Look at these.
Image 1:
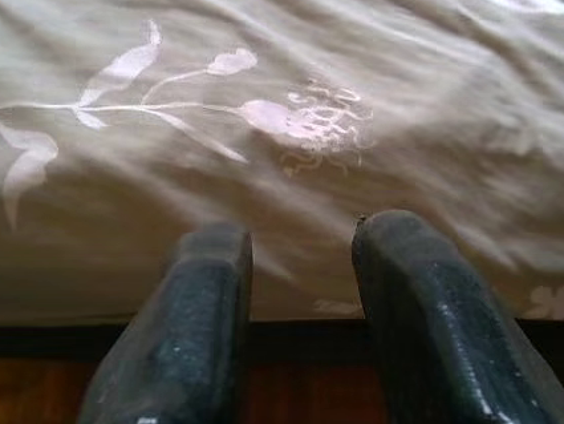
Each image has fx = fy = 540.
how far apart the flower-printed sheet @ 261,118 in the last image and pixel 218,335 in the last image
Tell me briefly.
Around 23.1 centimetres.

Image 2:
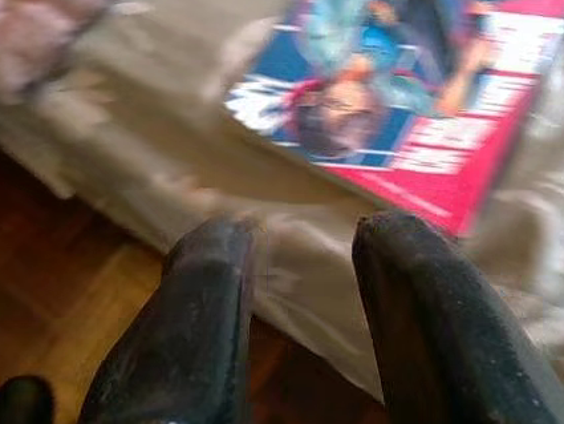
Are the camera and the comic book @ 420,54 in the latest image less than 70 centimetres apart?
Yes.

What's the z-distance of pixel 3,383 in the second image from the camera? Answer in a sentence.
It's roughly 77.3 centimetres from the lens.

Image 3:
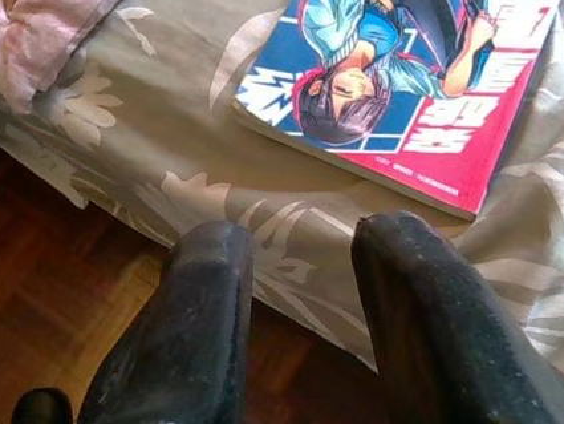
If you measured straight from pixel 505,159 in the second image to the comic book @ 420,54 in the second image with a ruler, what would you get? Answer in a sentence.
My estimate is 7.8 centimetres.

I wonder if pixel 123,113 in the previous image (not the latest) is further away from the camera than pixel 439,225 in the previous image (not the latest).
Yes.

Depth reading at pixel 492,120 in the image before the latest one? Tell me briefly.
About 30.1 centimetres.

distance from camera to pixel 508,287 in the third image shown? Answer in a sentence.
The depth is 28.8 centimetres.

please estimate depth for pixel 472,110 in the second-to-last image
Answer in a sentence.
Its depth is about 30.2 centimetres.

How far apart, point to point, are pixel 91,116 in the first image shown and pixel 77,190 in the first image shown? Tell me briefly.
Looks like 4.0 centimetres.

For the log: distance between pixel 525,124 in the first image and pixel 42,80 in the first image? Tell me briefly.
Around 26.5 centimetres.

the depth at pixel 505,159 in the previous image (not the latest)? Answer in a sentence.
It's 29.7 centimetres away.

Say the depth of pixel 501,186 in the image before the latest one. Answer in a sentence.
It's roughly 29.4 centimetres from the lens.

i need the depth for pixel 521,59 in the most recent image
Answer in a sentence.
Pixel 521,59 in the most recent image sits about 30.8 centimetres away.

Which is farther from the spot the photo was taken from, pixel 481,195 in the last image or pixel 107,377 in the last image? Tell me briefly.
Pixel 481,195 in the last image, I'd say.

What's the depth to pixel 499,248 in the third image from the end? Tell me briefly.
30.6 centimetres.

